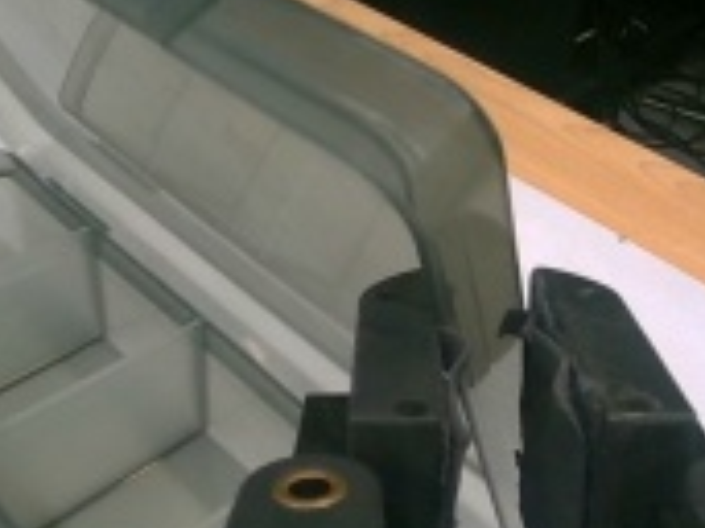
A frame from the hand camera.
How much distance lies between the point at (401, 327) and the point at (373, 402), point to point, in centimeters? Digits only.
1.6
the point at (401, 327) vs the point at (674, 204), which is further away
point at (674, 204)
the point at (373, 402) further from lens than the point at (529, 68)
no
What depth does the camera see the point at (612, 422) at, in centimeters? Digits only.
7.3
does the point at (43, 521) sit closer to the lens than the point at (529, 22) does
yes
Estimate how far the point at (529, 22) lies from the point at (612, 422) in the physical scene. [centimeters] Digits only.
151.7
